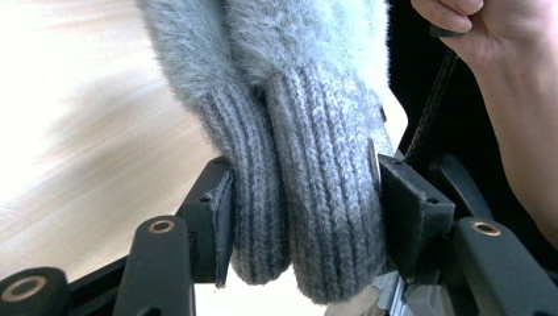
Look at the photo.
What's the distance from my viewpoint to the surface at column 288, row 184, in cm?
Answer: 8.5 cm
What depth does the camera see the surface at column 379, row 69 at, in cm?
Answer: 10.2 cm
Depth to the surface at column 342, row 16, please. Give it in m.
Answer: 0.091 m
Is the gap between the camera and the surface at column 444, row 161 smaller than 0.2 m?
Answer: no
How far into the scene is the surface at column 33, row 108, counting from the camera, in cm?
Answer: 16.5 cm
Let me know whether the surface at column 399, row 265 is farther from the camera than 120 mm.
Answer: no
